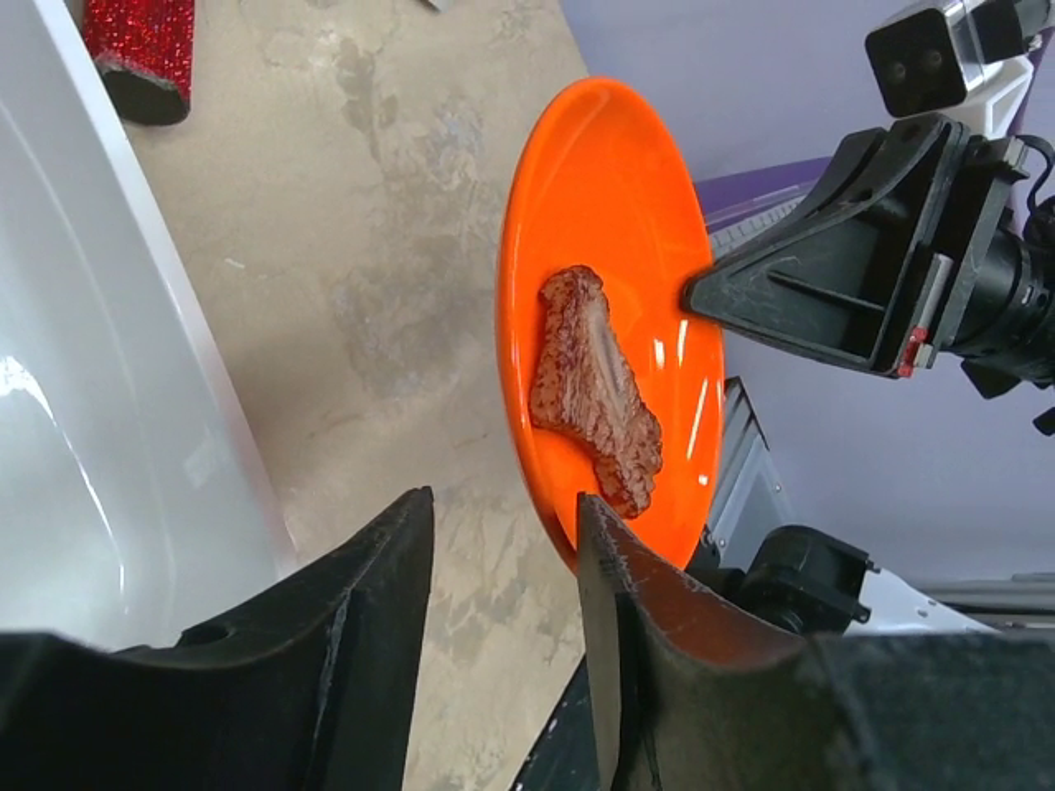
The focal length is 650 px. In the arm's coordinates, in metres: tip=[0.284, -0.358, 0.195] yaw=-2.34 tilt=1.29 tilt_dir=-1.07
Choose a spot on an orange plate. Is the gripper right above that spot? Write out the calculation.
Orange plate: at (602, 198)
Where the gripper would land: (502, 506)
Offset right in the picture ≈ 0.032 m
Offset up in the picture ≈ 0.096 m
Picture right, in the arm's axes = (cos(yaw), sin(yaw)) = (cos(-2.34), sin(-2.34)) = (-0.696, -0.718)
Picture up, in the arm's axes = (-sin(yaw), cos(yaw)) = (0.718, -0.696)
Move = offset right × picture right + offset up × picture up = 0.032 × (-0.696, -0.718) + 0.096 × (0.718, -0.696) = (0.047, -0.090) m
Target = tip + move = (0.284, -0.358) + (0.047, -0.090) = (0.331, -0.448) m
Length of the move = √(0.047² + (-0.090)²) = 0.102 m
Lined up (within 0.02 m)? 0.102 ≥ 0.02, so no
